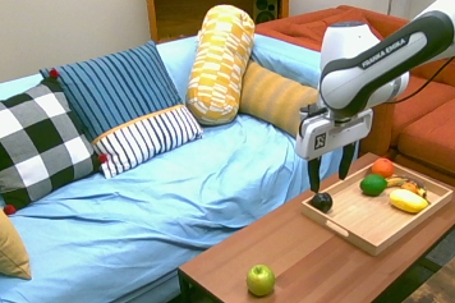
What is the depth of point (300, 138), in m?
1.019
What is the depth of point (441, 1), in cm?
74.7
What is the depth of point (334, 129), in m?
1.052
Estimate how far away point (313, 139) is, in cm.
101.7
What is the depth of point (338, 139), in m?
1.071
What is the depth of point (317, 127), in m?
1.008
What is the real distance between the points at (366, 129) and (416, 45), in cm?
36.5
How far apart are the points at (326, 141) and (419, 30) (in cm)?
33.8
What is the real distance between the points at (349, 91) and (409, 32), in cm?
13.7
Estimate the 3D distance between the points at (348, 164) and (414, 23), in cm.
43.1
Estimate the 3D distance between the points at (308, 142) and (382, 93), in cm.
18.1
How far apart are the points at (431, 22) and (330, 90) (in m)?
0.199
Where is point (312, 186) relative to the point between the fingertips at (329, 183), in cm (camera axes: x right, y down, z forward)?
-3.9, 0.7, -2.9
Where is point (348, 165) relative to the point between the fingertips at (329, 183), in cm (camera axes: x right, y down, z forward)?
4.3, -4.1, 0.1
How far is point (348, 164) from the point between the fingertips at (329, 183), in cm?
6.1
